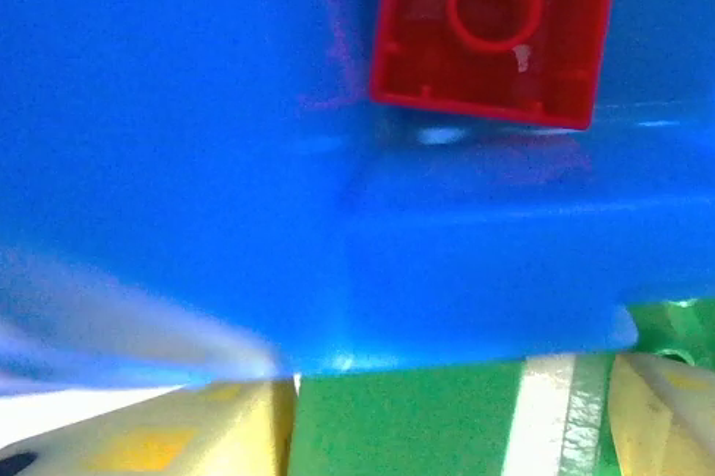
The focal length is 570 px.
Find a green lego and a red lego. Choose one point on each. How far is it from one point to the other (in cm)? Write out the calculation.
Green lego: at (403, 444), depth ≈ 7.6 cm
Red lego: at (491, 2), depth ≈ 8.4 cm
Gap in the image plane ≈ 6.3 cm
Depth gap = 8.4 - 7.6 = 0.8 cm
Distance = √(gap in the image plane² + depth gap²) = √(6.3² + 0.8²) = 6.4 cm
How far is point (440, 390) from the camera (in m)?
0.075
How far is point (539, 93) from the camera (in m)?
0.088
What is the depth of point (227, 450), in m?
0.067
